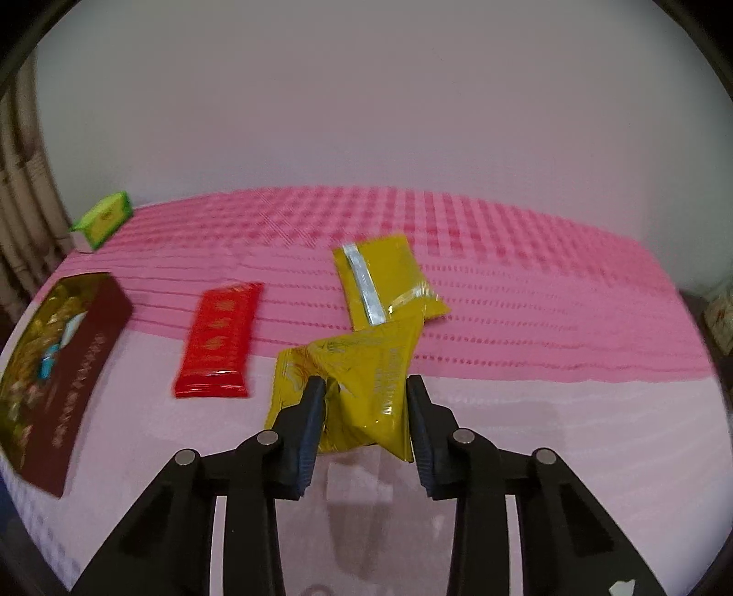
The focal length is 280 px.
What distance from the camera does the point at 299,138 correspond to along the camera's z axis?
0.347m

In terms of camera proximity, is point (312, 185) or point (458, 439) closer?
point (458, 439)

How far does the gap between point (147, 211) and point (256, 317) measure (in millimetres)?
457

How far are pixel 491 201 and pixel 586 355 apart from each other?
0.266 meters

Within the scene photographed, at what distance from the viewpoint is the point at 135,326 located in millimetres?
218

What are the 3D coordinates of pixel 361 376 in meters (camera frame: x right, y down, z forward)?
(-0.002, 0.027, 0.116)

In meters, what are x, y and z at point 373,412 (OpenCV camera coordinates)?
(0.003, 0.038, 0.102)

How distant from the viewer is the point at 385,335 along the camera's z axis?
135 millimetres

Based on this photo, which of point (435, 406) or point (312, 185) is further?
point (312, 185)

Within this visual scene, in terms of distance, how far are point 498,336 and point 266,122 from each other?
40.8cm

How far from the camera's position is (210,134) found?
34.3 centimetres

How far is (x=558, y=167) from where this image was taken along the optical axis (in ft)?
0.993

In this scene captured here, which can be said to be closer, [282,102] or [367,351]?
[367,351]

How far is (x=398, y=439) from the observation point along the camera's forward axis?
9.9 cm

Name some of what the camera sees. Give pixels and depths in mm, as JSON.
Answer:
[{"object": "red bar", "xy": [220, 337], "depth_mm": 191}]

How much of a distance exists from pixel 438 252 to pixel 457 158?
17.3 cm

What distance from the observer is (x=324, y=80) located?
0.279m

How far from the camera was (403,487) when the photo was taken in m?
0.135
